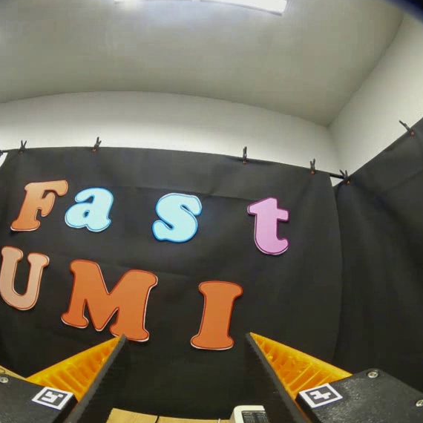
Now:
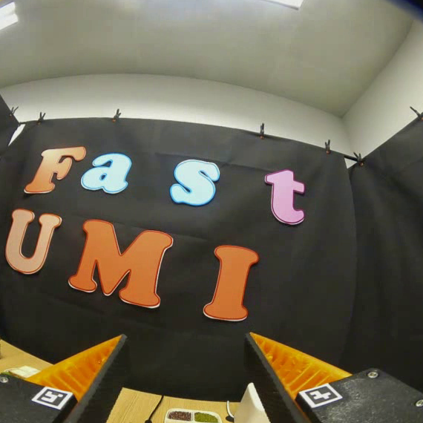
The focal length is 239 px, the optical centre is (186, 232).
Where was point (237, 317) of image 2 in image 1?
[224, 346]
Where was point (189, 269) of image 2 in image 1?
[175, 304]
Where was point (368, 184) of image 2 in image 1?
[354, 204]
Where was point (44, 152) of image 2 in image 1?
[28, 186]
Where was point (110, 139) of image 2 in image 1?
[91, 171]
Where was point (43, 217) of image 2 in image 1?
[31, 256]
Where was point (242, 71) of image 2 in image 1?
[225, 85]
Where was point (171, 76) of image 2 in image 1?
[153, 92]
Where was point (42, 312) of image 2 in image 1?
[40, 344]
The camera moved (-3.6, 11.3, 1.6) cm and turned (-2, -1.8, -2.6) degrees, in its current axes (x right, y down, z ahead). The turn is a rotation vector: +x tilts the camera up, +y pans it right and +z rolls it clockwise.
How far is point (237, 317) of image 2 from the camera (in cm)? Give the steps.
In image 1: (224, 346)
Lens distortion: too large to triangulate
Depth: about 73.0 cm
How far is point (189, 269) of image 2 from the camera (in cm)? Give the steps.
In image 1: (175, 304)
Lens distortion: too large to triangulate
Depth: about 76.5 cm
